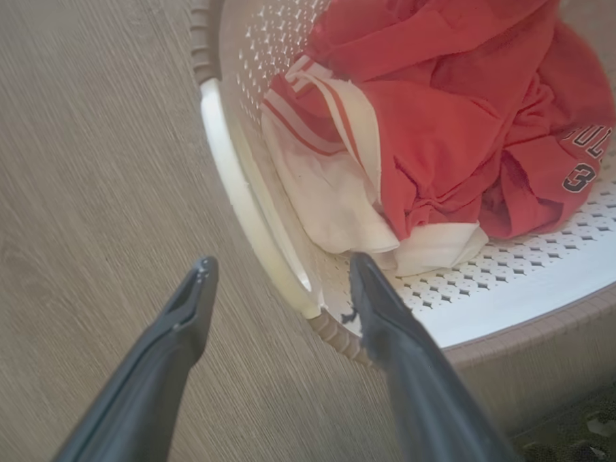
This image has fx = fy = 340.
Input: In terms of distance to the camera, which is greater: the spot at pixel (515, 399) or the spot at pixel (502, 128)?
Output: spot at pixel (515, 399)
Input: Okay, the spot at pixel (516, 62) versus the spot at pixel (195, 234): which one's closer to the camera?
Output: spot at pixel (516, 62)
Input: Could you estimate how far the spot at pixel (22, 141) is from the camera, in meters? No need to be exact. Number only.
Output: 0.28
